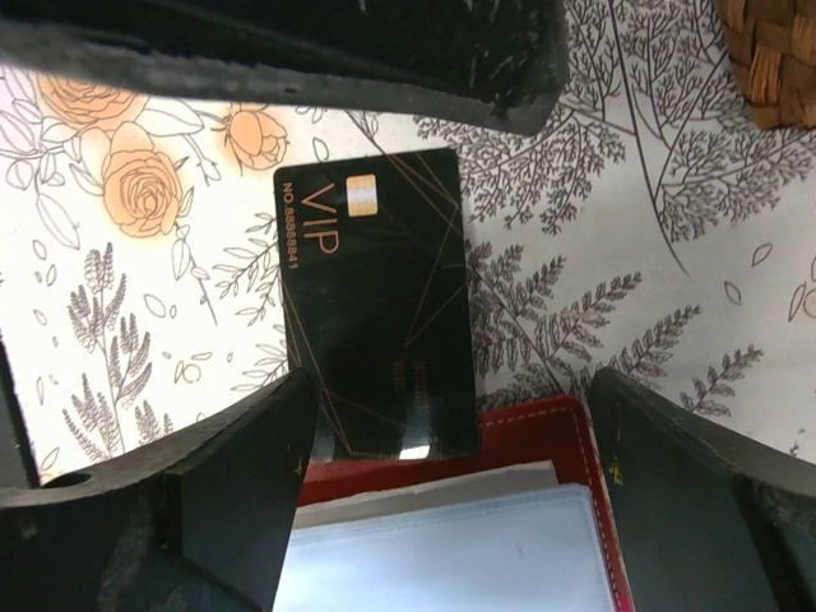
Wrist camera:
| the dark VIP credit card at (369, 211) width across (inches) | 2.1 |
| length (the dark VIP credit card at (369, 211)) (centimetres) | 8.5 |
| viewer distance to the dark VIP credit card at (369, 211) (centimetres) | 15.6 |
